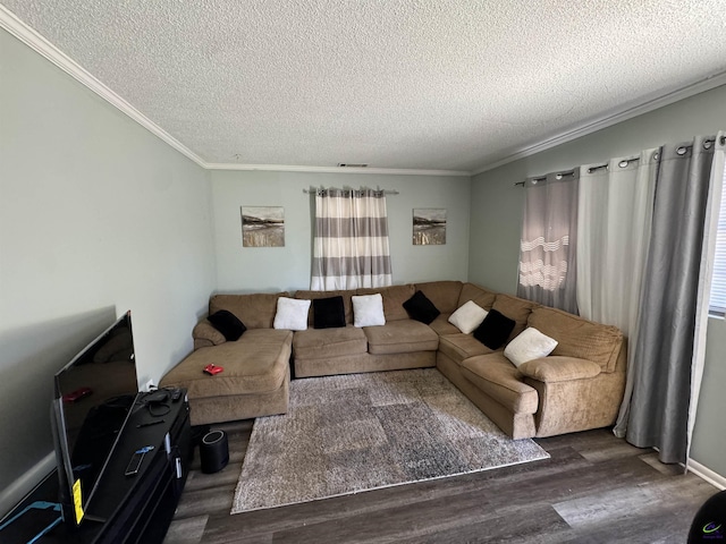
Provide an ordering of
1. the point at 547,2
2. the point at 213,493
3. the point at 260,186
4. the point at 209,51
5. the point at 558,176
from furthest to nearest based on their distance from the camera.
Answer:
the point at 260,186 → the point at 558,176 → the point at 213,493 → the point at 209,51 → the point at 547,2

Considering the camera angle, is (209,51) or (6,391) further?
(209,51)

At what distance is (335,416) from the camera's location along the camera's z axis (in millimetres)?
2574

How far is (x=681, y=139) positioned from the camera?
1.95 metres

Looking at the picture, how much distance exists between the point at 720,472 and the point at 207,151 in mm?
4771

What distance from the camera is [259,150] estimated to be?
3.13 m

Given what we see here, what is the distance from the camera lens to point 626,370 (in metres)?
2.26

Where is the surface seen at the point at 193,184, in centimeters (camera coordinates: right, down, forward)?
(-183, -95, 320)

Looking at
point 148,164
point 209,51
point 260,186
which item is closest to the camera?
point 209,51

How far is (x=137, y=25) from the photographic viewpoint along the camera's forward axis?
1.24 m

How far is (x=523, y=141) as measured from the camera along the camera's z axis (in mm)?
2973

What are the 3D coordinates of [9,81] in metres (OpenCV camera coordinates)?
(-1.44, -0.78, 1.21)

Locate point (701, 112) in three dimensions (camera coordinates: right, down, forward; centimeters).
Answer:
(211, -99, 185)

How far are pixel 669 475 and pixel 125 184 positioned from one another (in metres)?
4.05

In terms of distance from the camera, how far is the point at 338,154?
3314 millimetres

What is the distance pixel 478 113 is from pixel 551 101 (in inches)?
18.8

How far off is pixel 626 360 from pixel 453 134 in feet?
7.60

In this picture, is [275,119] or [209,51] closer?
[209,51]

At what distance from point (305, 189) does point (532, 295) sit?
119 inches

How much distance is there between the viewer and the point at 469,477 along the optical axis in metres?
1.93

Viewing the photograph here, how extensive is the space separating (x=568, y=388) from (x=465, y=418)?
83 cm

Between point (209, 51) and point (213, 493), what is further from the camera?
point (213, 493)

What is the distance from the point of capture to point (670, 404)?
76.9 inches
